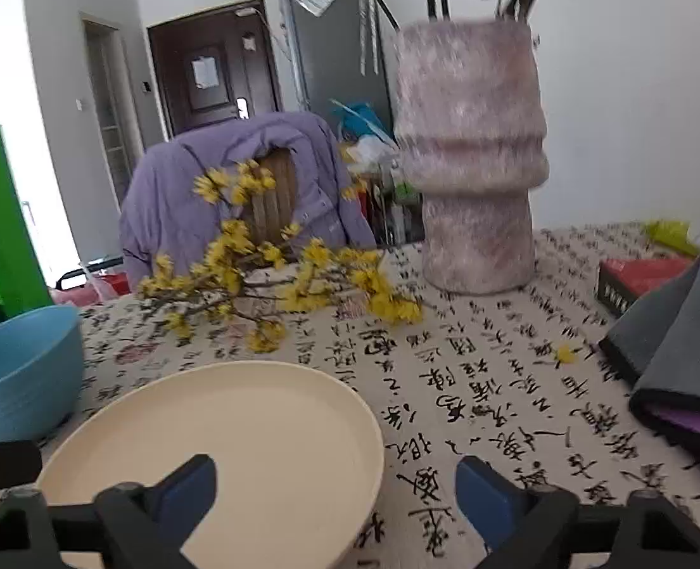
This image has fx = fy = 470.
1. Depth of point x=148, y=349 from the viewer? Reply in plain English.
About 40.9 centimeters.
2. Which object has the greater depth, point x=4, y=458 or point x=576, y=313? Reply in plain English.
The more distant is point x=576, y=313.
3. How much distance separates the camera from point x=230, y=492? Reply in plain English.
That's 23.1 centimeters.
4. How far would I have to move to get from point x=576, y=313 to point x=405, y=117 in a straight line? Reply in plain English.
Straight line: 21.7 centimeters.
5. Does the camera see point x=102, y=19 at a greater distance than point x=405, y=117? Return a boolean.
true
6. What's the camera depth reading for point x=678, y=522? Reply in plain English.
Point x=678, y=522 sits about 6.4 centimeters away.
